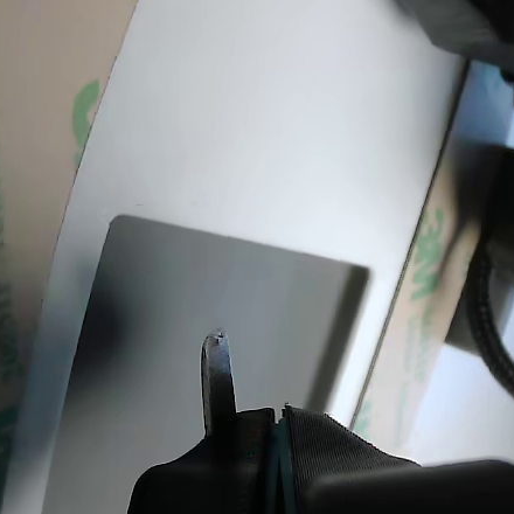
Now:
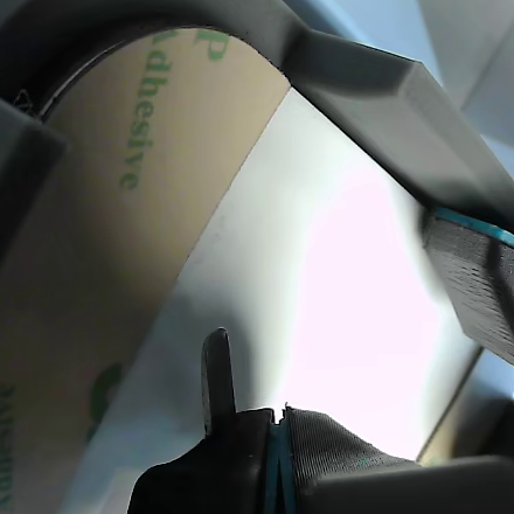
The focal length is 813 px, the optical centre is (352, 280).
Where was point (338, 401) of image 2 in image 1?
[323, 135]
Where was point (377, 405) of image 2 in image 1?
[366, 143]
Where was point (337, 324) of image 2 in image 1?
[301, 51]
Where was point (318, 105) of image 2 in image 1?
out of view
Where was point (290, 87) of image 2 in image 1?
out of view
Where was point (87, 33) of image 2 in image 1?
out of view
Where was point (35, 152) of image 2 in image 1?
out of view
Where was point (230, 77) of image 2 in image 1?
out of view
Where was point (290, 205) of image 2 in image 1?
out of view
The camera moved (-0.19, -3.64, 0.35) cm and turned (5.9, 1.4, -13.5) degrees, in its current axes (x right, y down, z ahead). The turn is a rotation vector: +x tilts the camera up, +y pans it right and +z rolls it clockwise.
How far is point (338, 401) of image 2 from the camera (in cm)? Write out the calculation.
Same point in image 1: (323, 135)
Lens distortion: small
Without the rotation = (323, 135) rotated by (-5.9, -1.4, 13.5) degrees = (328, 214)
Disparity in y = 214 - 401 = -187 px
Pixels from centre = 214 - 280 = -66 px
Depth = (focal length · move down - pixels from centre · move ahead) / disparity = (813 · (-3.64) - (-66) · 0.35) / (-187) = (-2959.32 - (-23.1)) / (-187) = -2936.22 / (-187) = 15.7 cm
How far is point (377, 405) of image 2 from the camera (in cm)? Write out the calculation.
Same point in image 1: (366, 143)
Lens distortion: small
Without the rotation = (366, 143) rotated by (-5.9, -1.4, 13.5) degrees = (368, 232)
Disparity in y = 232 - 405 = -173 px
Pixels from centre = 232 - 280 = -48 px
Depth = (focal length · move down - pixels from centre · move ahead) / disparity = (813 · (-3.64) - (-48) · 0.35) / (-173) = (-2959.32 - (-16.8)) / (-173) = -2942.52 / (-173) = 17.0 cm
